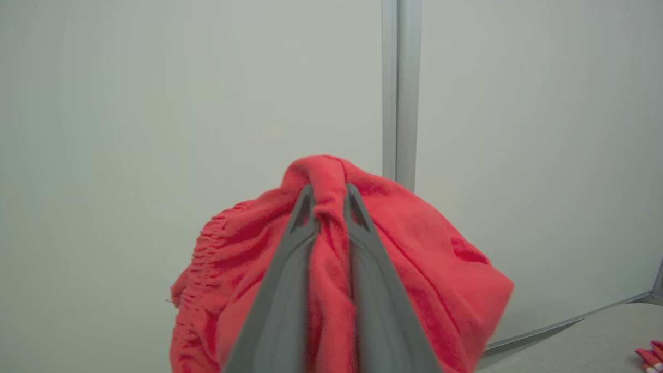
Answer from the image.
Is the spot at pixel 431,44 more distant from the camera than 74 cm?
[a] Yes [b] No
b

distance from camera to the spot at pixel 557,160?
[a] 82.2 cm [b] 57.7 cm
b

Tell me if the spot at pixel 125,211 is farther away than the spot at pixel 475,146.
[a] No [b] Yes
a

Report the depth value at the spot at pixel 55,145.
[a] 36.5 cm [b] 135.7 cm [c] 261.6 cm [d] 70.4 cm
a

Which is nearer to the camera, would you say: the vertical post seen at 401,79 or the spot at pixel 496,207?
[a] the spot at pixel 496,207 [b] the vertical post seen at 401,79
b

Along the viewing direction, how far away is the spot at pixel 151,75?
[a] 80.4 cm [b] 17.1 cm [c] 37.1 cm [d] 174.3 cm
c

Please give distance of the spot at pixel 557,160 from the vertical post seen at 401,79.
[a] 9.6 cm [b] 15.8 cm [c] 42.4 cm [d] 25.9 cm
c

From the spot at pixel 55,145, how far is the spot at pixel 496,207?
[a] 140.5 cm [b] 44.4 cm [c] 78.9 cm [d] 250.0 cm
c

